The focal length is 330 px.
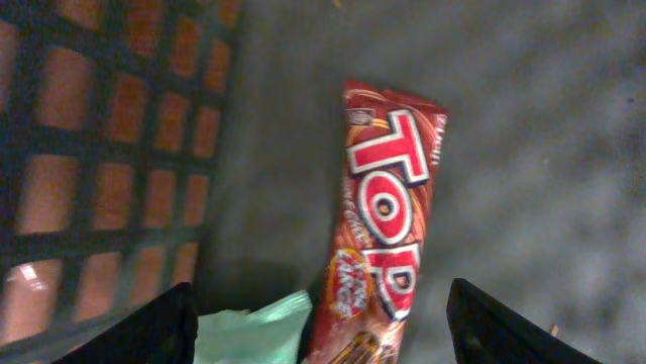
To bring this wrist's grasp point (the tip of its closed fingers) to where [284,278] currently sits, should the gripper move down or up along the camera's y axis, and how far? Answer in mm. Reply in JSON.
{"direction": "down", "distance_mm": 24}

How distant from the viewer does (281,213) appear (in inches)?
8.02

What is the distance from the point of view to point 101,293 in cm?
13.5

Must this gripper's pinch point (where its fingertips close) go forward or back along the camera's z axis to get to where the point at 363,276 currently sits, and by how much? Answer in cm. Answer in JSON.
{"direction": "forward", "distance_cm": 6.5}

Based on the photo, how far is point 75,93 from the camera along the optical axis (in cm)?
11.4

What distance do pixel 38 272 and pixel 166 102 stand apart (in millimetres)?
82

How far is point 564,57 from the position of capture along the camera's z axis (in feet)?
0.540

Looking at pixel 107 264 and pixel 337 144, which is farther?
pixel 337 144

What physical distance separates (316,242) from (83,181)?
11.9 cm

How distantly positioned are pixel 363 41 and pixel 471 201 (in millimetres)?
111

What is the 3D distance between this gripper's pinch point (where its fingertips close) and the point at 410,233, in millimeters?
68

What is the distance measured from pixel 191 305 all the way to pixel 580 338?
18.4cm

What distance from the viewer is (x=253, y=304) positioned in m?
0.200

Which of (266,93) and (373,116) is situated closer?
(373,116)

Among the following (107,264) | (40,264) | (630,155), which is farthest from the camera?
(630,155)

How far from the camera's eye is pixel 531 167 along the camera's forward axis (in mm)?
169

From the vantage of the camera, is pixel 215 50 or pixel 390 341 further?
pixel 215 50

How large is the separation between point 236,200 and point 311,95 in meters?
0.081

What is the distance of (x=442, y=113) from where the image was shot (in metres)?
0.158

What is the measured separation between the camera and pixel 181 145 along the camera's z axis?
163 mm

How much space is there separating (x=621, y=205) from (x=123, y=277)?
23.6 cm

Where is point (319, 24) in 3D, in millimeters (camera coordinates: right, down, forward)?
(-3, -98, 202)

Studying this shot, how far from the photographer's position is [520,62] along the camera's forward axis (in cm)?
17.1

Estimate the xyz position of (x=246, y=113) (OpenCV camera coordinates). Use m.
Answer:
(-0.048, -0.043, 0.204)

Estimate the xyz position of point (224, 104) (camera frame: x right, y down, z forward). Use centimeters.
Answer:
(-5.8, -4.5, 19.0)

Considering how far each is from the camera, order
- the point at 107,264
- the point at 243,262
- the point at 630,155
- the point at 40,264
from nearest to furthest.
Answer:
1. the point at 40,264
2. the point at 107,264
3. the point at 630,155
4. the point at 243,262

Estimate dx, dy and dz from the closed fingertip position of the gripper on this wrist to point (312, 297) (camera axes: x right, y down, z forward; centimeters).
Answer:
(-0.5, 2.8, 8.1)
